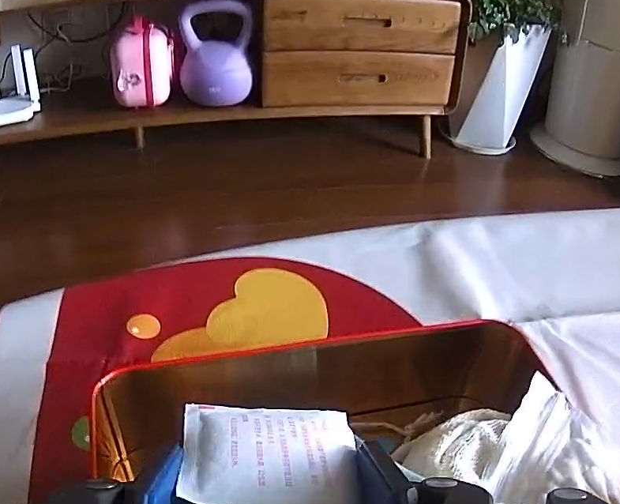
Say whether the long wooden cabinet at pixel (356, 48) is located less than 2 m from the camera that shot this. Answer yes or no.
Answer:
yes
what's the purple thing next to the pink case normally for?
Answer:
Strength training, it's a kettlebell.
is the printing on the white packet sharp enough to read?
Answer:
No, the red print is too blurry to make out properly.
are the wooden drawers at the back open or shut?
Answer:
Both visible drawers are shut.
